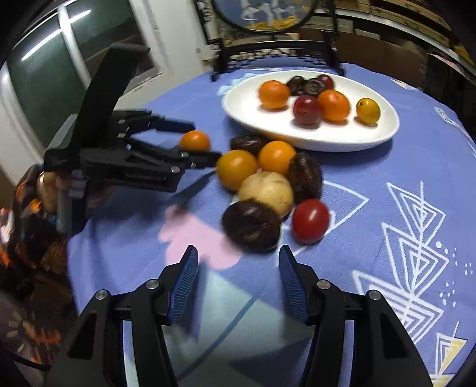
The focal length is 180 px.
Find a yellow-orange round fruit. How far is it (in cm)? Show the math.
Location: (237, 164)
Edges: (220, 182), (249, 152)
Size in pixels = sqrt((249 - 220)^2 + (182 - 152)^2) = 42 px
Actual size ≈ 3.6 cm
Distance = focal length * actual size / size in pixels = 180 * 3.6 / 42 = 15.4 cm
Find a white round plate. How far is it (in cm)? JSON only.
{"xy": [242, 104], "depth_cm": 25.7}
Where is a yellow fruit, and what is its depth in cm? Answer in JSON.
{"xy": [367, 109], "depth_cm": 17.6}
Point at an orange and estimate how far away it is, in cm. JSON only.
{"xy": [273, 93], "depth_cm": 21.6}
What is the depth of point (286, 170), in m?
0.149
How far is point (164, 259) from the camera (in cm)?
14.1
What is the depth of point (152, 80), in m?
1.024
